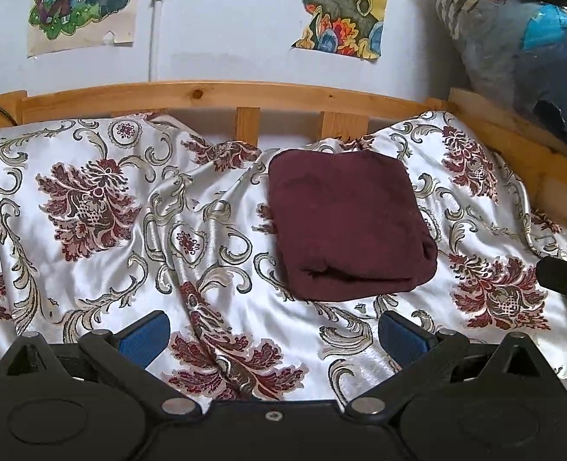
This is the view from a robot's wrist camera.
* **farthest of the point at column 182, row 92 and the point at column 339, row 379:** the point at column 182, row 92
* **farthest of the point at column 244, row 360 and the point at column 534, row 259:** the point at column 534, row 259
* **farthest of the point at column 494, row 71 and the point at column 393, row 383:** the point at column 494, row 71
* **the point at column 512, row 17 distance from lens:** 43.0 cm
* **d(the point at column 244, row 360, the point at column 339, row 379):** 8.6 cm
